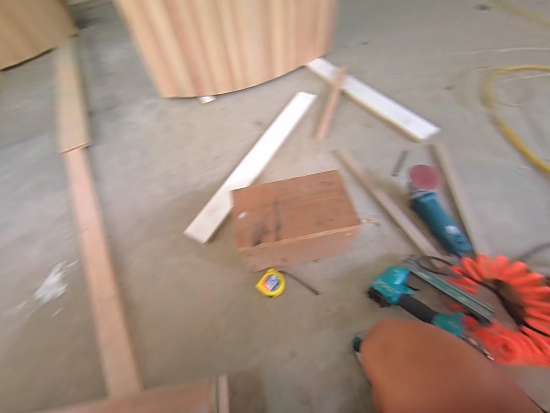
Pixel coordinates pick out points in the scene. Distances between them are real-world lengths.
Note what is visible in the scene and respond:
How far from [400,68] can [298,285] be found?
1.351 meters

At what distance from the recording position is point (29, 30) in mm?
1641

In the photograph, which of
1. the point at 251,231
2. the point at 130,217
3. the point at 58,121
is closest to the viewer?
the point at 251,231

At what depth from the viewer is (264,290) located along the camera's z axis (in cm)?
66.1

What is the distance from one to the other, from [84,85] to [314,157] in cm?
145.0

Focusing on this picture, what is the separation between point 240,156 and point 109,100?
0.890m

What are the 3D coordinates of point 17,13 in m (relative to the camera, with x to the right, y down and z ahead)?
(-1.700, -1.274, 1.566)

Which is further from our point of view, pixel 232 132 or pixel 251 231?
pixel 232 132

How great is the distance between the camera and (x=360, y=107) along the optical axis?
114.2 cm

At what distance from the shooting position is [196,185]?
918mm

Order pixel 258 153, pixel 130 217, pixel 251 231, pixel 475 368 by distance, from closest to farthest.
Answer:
pixel 475 368, pixel 251 231, pixel 130 217, pixel 258 153

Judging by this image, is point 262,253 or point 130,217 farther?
point 130,217

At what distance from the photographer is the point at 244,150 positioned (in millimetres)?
1017

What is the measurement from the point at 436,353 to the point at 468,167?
96.4 cm

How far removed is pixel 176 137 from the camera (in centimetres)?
109.9

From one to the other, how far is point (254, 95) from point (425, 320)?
47.60 inches

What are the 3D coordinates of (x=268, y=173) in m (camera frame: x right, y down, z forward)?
(-0.024, -0.128, 0.921)

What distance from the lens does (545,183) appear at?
770mm

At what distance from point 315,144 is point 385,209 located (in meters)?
0.397

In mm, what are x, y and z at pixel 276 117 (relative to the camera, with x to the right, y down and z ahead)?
(9, -418, 1117)

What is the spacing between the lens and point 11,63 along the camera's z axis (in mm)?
1617

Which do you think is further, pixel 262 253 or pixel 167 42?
pixel 167 42

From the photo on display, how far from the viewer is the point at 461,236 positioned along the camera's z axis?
65.7 cm
